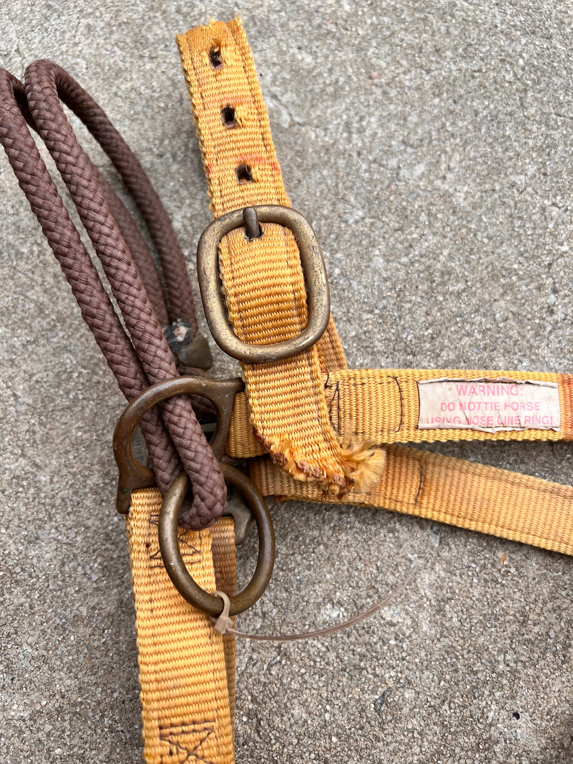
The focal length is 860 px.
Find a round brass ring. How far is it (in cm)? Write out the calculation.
Position in the image: (176, 553)
Endpoints: (183, 472), (230, 614)
Size in the image = √((230 − 183)² + (614 − 472)²) = 150 px
Real size ≈ 5.0 cm
Depth = focal length × real size / size in the image = 860 × 5.0 / 150 = 28.7 cm
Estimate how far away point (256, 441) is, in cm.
31.0
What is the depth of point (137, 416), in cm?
28.6
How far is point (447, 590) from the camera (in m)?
0.329
